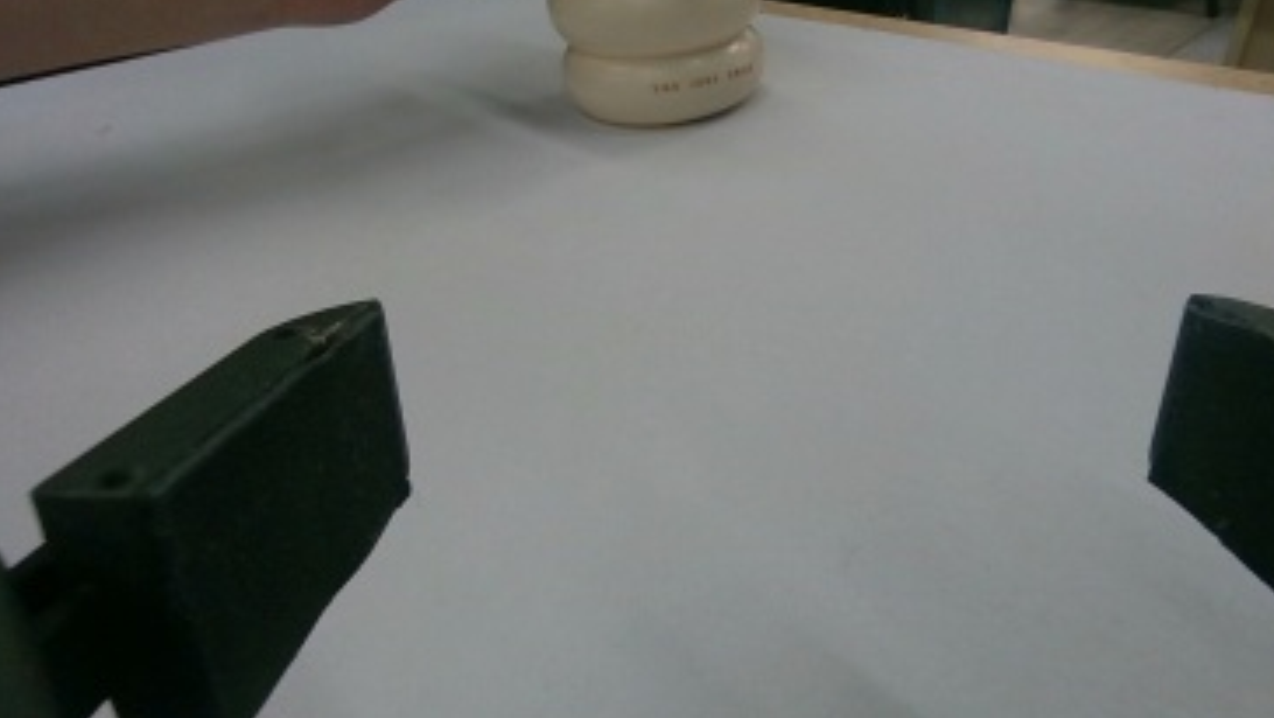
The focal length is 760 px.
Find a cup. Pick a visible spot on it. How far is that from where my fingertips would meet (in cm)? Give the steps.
Where the fingertips would meet: pixel (783, 383), depth ≈ 11.2 cm
Cup: pixel (663, 26), depth ≈ 33.3 cm
Forward = object depth - fingertip depth = 33.3 - 11.2 = 22.1 cm
Right of the fingertips ≈ -3.5 cm
Down from the fingertips ≈ -14.4 cm
Distance = √(forward² + right² + down²) = √(22.1² + (-3.5)² + (-14.4)²) = 26.6 cm
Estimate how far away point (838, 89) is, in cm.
39.4
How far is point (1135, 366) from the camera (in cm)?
20.2
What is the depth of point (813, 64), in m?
0.428
